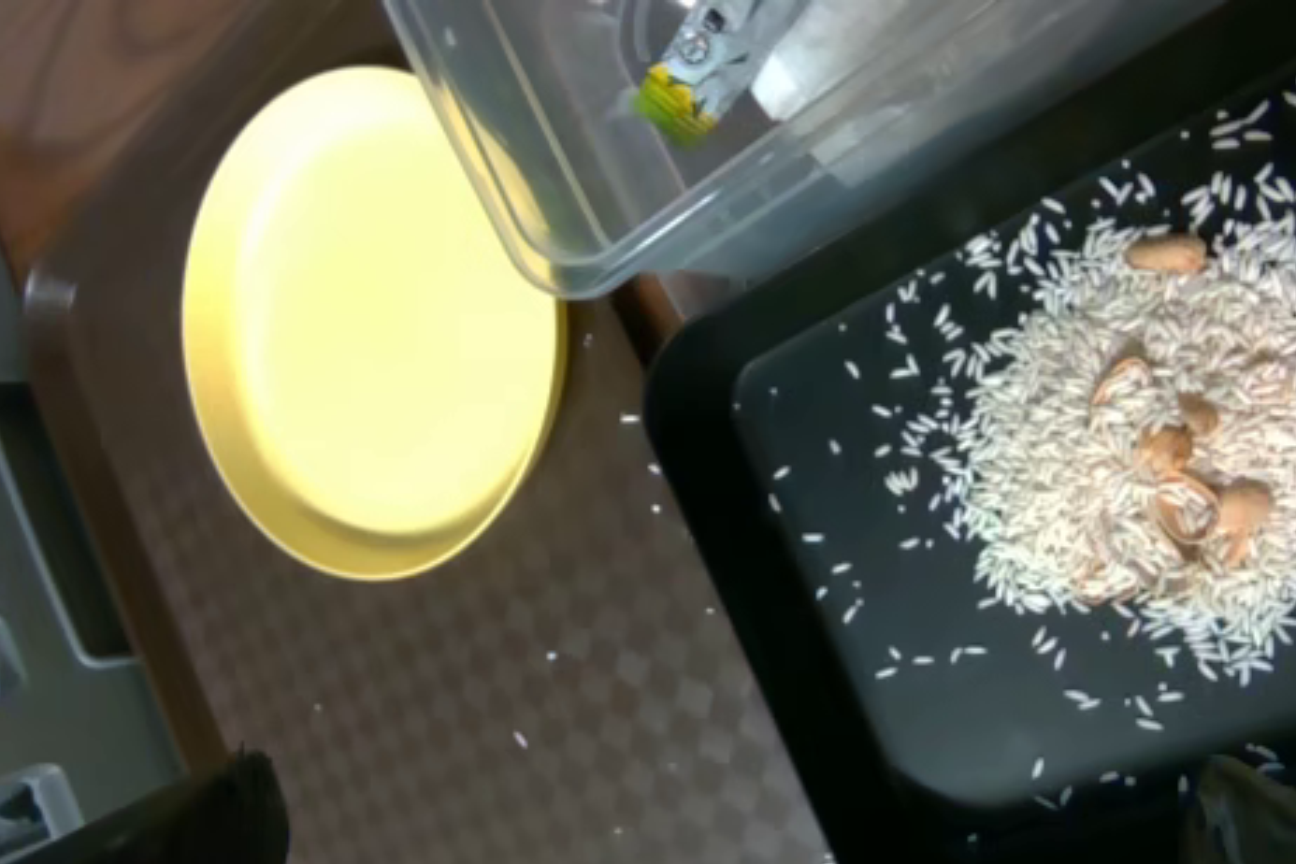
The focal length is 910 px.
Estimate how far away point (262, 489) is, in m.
0.368
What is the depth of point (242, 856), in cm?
8.9
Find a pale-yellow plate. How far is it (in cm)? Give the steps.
Position in the image: (371, 335)
Opposite edges: (235, 144), (478, 534)
Size in pixels = √((478 - 235)² + (534 - 144)²) = 460 px
Real size ≈ 17.9 cm
Distance from the camera = focal length · real size / size in pixels = 910 · 17.9 / 460 = 35.4 cm
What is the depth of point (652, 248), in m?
0.191
